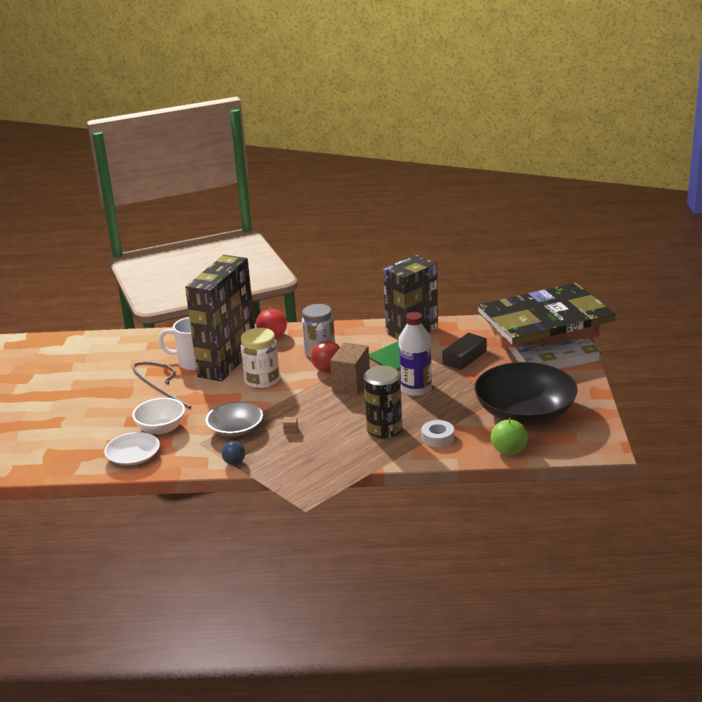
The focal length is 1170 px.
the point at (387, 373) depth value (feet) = 7
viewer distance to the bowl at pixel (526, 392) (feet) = 7
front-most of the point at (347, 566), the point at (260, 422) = point at (260, 422)
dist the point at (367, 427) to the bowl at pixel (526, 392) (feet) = 1
